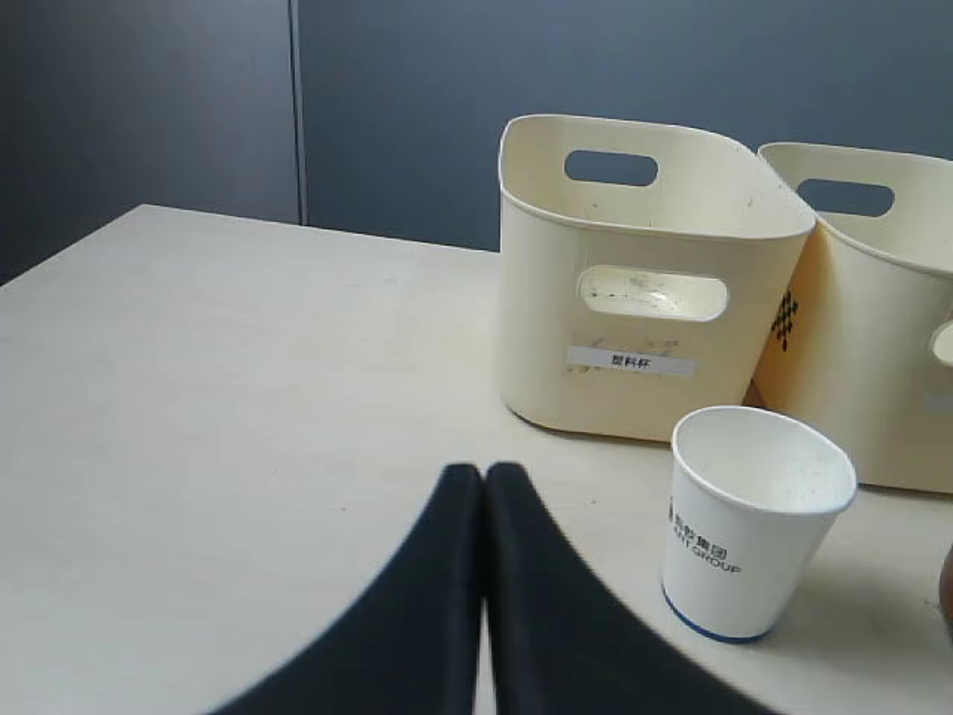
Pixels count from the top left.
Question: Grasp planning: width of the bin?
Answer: 168 mm.

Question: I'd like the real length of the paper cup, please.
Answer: 110 mm.

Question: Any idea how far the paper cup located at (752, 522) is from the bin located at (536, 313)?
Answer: 183 mm.

